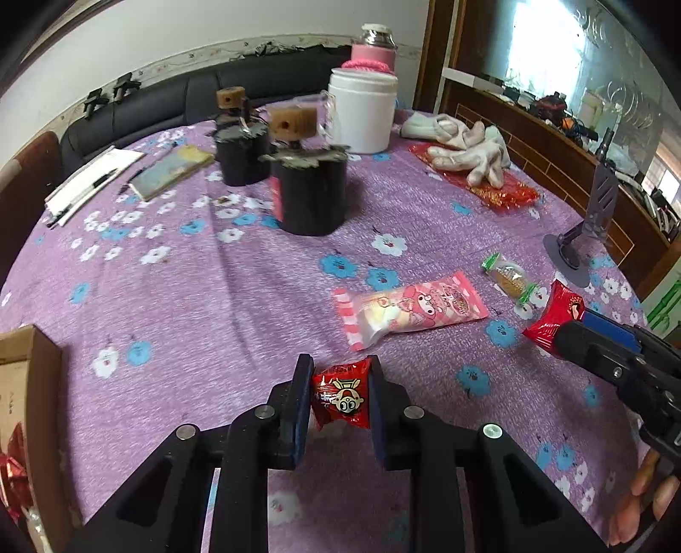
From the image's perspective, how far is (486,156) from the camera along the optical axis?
251mm

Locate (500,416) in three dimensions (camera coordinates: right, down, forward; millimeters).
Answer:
(99, 74, 122)

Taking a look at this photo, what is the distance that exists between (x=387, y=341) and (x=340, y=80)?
281mm

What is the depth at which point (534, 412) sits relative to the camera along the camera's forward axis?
12.1 centimetres

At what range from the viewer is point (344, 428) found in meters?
0.120

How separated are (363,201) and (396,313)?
122 mm

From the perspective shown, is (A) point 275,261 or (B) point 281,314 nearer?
(B) point 281,314

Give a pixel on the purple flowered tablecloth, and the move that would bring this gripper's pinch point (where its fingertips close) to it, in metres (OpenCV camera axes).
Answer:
(192, 289), offset (-0.098, -0.037, 0.028)

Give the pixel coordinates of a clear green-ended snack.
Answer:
(511,279)

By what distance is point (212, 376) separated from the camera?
128mm

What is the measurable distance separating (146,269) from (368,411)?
0.190m

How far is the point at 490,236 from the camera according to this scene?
0.196 m

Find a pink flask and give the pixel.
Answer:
(375, 51)

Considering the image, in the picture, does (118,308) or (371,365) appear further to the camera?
(118,308)

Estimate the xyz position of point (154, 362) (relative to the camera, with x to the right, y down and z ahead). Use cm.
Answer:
(-11.1, 4.2, 12.7)

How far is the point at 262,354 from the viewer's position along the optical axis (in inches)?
5.45

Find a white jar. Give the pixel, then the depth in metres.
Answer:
(362, 115), 0.250 metres

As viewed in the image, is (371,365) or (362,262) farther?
(362,262)

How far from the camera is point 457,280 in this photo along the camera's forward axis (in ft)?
0.544

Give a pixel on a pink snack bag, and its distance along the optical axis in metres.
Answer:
(409, 309), 0.144 metres

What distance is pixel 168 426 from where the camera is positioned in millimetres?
108

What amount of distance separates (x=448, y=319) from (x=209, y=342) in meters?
0.144

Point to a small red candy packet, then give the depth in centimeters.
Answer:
(341,398), 10.5 centimeters
